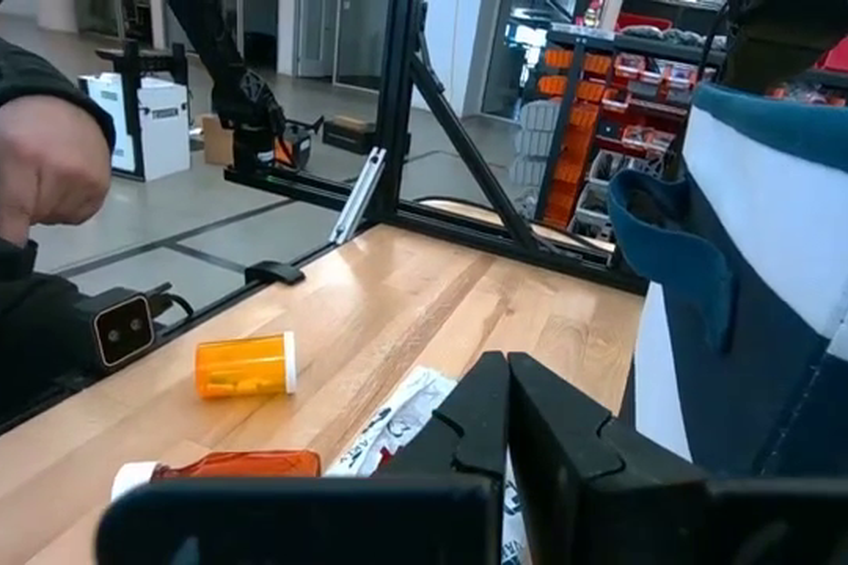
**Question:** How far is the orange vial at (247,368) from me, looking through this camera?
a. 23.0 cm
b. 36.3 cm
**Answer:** b

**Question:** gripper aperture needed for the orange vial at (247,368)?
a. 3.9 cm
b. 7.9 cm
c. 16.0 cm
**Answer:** a

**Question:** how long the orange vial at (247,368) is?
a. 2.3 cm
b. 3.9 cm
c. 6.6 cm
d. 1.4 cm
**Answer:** c

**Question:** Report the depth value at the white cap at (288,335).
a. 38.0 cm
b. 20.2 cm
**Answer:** a

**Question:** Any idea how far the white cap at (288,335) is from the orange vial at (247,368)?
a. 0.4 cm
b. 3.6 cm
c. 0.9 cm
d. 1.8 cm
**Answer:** b

